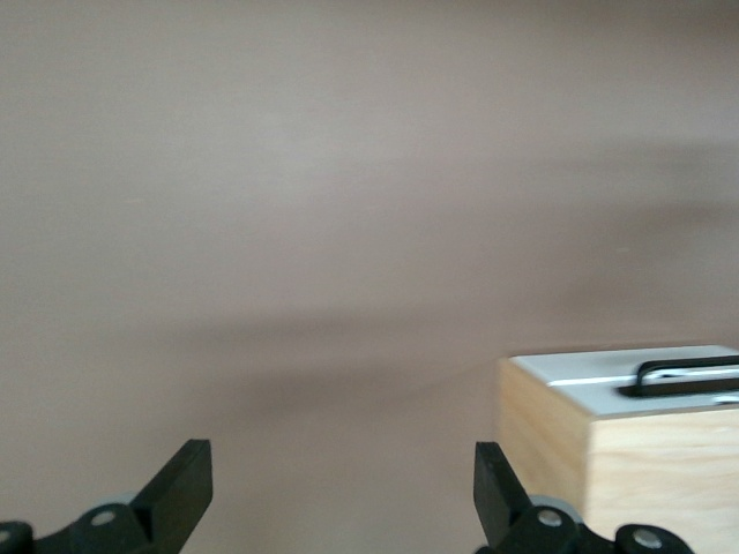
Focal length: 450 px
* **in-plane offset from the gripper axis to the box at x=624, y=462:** right by 9.5 inches; down by 5.0 inches
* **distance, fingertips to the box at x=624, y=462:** 14.2 inches
